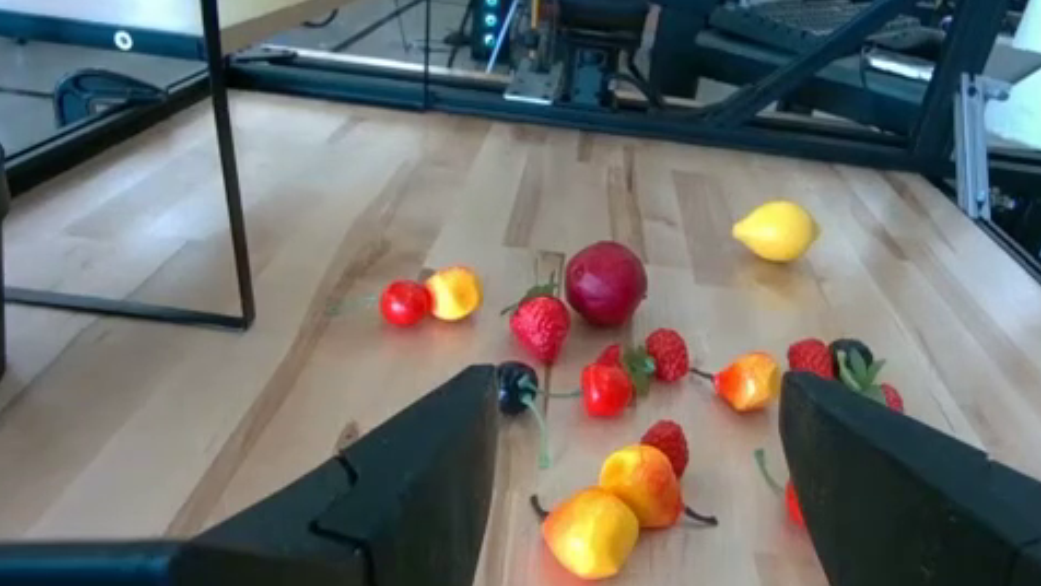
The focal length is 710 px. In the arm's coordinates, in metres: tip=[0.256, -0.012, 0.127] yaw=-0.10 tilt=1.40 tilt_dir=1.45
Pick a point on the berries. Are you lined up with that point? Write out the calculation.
Berries: pixel (668, 442)
Spot straight below the gripper: below the picture
Gap right in the picture ≈ 0.044 m
Gap up in the picture ≈ 0.142 m
Picture right, in the arm's axes = (cos(yaw), sin(yaw)) = (cos(-0.10), sin(-0.10)) = (0.995, -0.100)
Picture up, in the arm's axes = (-sin(yaw), cos(yaw)) = (0.100, 0.995)
Move = gap right × picture right + gap up × picture up = 0.044 × (0.995, -0.100) + 0.142 × (0.100, 0.995) = (0.058, 0.137) m
Target = tip + move = (0.256, -0.012) + (0.058, 0.137) = (0.314, 0.125) m
Length of the move = √(0.058² + 0.137²) = 0.149 m
Lined up (within 0.02 m)? 0.149 ≥ 0.02, so no
